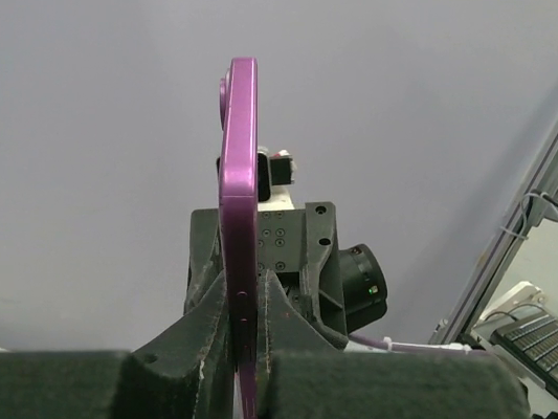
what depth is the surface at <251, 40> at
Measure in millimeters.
627 mm
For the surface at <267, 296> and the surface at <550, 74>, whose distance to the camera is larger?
The surface at <550, 74>
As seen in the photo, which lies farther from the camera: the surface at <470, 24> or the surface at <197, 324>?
The surface at <470, 24>
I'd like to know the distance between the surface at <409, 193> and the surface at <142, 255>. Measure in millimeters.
469 mm
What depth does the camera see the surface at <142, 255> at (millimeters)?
708 mm
